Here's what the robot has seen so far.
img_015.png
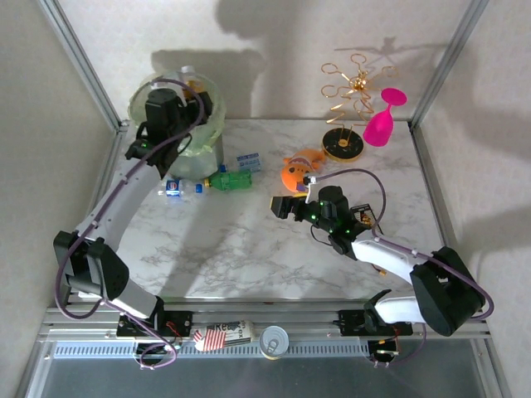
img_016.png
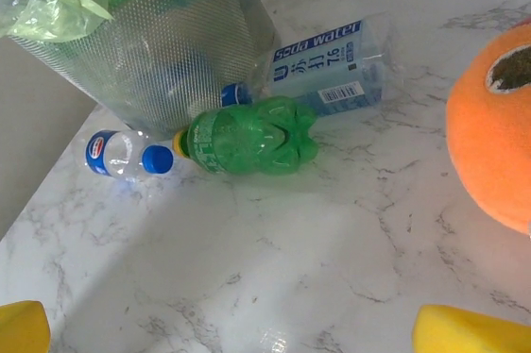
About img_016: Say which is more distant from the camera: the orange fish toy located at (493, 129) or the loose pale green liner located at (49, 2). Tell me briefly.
The loose pale green liner is further.

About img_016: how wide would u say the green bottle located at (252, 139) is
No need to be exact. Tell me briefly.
I'd estimate 54 millimetres.

